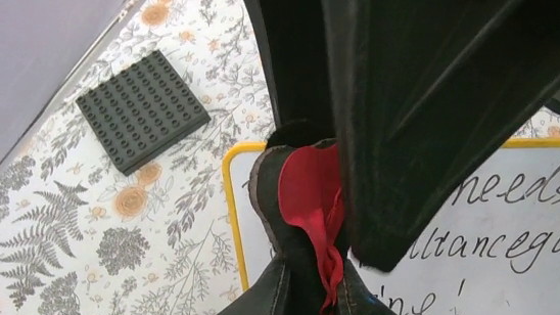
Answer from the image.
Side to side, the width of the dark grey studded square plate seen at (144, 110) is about 0.13m.
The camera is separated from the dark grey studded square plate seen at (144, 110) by 0.50m.
